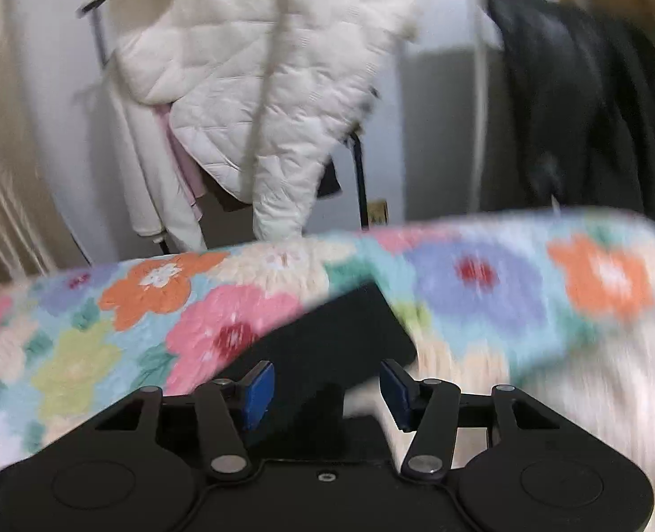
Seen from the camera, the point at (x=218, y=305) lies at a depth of 31.4 cm.
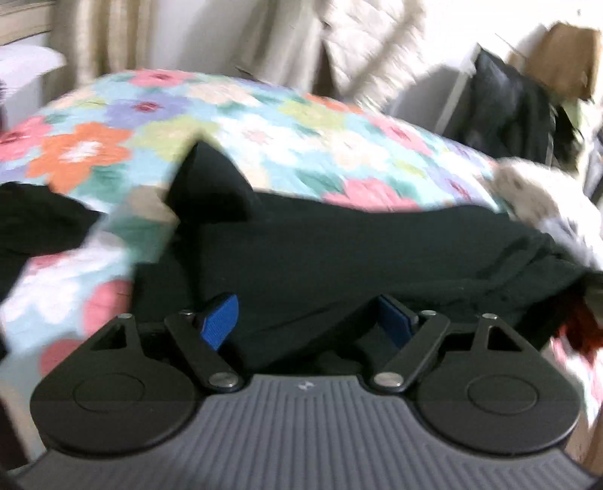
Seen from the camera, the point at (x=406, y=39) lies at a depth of 66.9 cm.
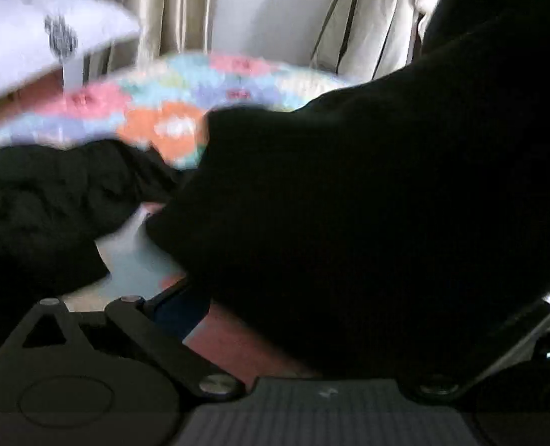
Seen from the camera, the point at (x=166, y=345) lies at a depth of 8.1 cm.
